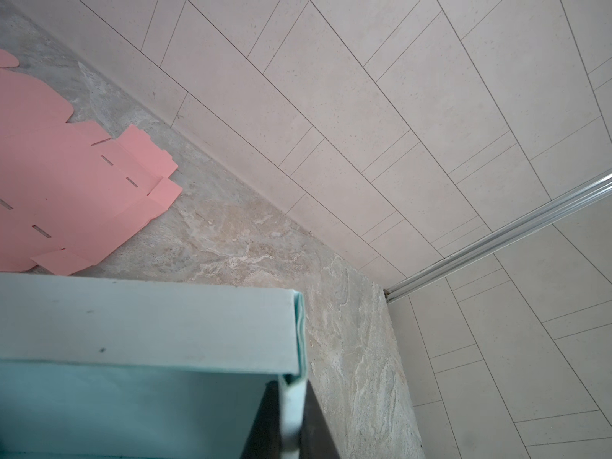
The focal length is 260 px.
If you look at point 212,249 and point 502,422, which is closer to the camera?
point 212,249

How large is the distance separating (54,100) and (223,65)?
0.916 ft

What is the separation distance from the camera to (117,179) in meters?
0.37

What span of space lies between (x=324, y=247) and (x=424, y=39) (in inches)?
18.10

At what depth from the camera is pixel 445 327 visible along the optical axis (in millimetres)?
736

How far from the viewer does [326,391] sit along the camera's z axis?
0.45 meters

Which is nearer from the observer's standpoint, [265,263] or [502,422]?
[265,263]

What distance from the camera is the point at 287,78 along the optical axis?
1.716 feet

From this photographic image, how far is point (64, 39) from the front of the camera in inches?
18.12

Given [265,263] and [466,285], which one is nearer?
[265,263]

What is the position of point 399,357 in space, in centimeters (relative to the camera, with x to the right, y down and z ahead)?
(25.0, 32.7, 70.5)

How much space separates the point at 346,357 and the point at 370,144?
1.446ft

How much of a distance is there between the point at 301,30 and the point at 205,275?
433 mm

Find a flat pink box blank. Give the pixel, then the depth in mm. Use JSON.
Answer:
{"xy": [29, 179], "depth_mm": 287}

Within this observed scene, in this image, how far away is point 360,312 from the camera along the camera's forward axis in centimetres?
67.9

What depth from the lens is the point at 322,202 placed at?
2.290 feet

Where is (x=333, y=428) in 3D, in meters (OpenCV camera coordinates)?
(0.045, 0.311, 0.415)

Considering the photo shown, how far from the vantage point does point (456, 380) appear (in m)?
0.65
